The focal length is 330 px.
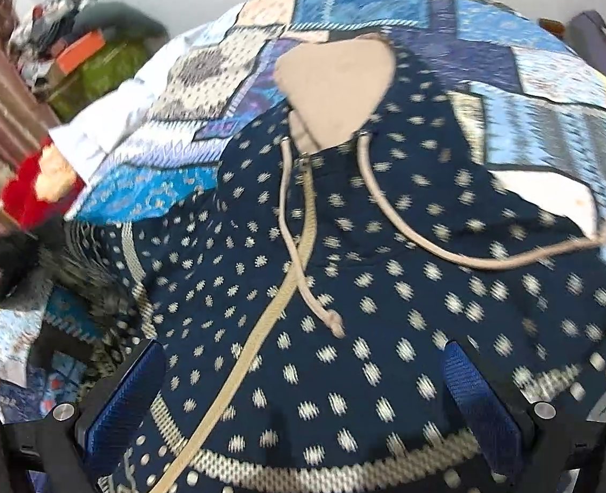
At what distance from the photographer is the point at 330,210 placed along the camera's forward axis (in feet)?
0.814

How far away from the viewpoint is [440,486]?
5.13 inches

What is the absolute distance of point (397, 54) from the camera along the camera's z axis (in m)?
0.312

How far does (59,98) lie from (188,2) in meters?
0.783

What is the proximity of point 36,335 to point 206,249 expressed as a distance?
26.0 cm

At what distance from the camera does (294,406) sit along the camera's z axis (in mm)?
189

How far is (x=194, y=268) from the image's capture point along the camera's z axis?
1.071 feet

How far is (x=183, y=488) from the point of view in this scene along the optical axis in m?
0.161

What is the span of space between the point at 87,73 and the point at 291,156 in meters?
1.400

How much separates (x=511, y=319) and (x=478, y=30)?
1.526 ft

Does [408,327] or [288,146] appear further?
[288,146]

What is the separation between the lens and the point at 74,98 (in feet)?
3.858

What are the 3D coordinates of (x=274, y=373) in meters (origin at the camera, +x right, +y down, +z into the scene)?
(-0.019, 0.085, 0.207)

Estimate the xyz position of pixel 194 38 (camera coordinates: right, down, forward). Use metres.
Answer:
(-0.258, -0.491, 0.635)

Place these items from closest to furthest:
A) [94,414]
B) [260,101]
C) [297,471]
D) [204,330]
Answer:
[94,414] < [297,471] < [204,330] < [260,101]

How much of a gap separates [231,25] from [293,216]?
52.9cm

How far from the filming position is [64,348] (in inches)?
12.27

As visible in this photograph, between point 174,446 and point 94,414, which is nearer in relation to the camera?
point 94,414

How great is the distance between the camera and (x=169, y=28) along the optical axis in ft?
4.232

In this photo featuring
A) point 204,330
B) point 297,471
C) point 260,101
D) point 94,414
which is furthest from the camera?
point 260,101

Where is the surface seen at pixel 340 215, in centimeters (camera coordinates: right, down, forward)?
(2.9, -2.3, 24.6)

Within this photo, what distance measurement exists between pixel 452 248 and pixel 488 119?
0.453 feet

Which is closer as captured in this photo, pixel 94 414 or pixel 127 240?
pixel 94 414
